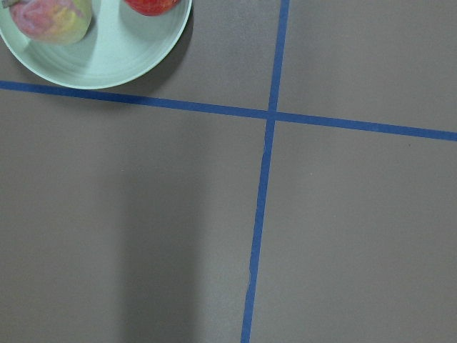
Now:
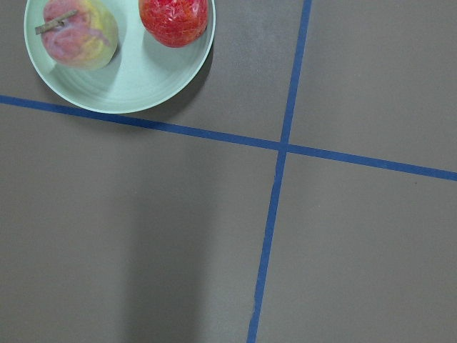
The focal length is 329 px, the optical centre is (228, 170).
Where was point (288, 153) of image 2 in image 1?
[276, 122]
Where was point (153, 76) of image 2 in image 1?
[132, 48]
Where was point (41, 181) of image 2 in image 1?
[24, 164]
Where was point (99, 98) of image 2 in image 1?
[77, 75]
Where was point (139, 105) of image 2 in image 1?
[119, 79]
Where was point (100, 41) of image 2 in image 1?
[72, 11]
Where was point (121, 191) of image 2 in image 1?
[107, 170]
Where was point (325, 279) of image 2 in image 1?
[320, 247]
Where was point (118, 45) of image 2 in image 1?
[92, 17]
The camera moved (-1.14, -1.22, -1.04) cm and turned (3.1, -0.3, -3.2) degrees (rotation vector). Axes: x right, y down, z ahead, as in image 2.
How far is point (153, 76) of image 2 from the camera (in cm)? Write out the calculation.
Match in image 1: (132, 48)
Lens distortion: small
Without the rotation = (132, 48) rotated by (-3.1, 0.3, 3.2) degrees = (142, 63)
Parallax in y = 63 - 76 = -13 px
Pixels from centre = 63 - 170 = -107 px
Depth = (focal length · move down - pixels from centre · move ahead) / parallax = (329 · (-1.22) - (-107) · (-1.04)) / (-13) = (-401.38 - 111.28) / (-13) = -512.66 / (-13) = 39.4 cm
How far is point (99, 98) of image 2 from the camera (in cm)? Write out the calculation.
Match in image 1: (77, 75)
Lens distortion: small
Without the rotation = (77, 75) rotated by (-3.1, 0.3, 3.2) degrees = (86, 86)
Parallax in x = 86 - 99 = -13 px
Pixels from centre = 86 - 228 = -142 px
Depth = (focal length · move right - pixels from centre · move ahead) / parallax = (329 · (-1.14) - (-142) · (-1.04)) / (-13) = (-375.06 - 147.68) / (-13) = -522.74 / (-13) = 40.2 cm
